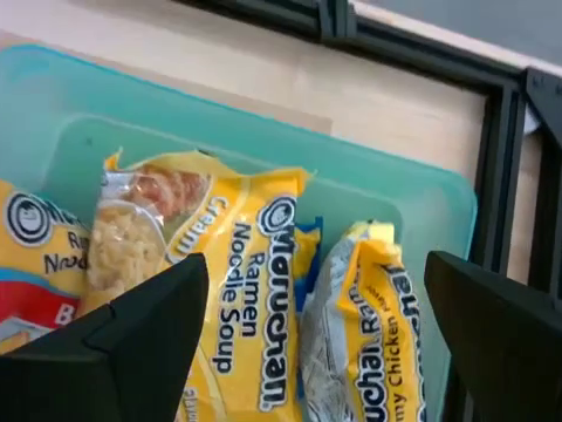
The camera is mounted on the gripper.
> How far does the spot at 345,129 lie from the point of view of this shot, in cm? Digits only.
27
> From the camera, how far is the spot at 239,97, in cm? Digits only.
26
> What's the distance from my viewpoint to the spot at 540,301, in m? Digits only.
0.07
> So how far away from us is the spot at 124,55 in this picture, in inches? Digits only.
10
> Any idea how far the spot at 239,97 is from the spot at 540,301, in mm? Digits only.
226
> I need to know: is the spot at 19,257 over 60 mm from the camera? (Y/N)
Y
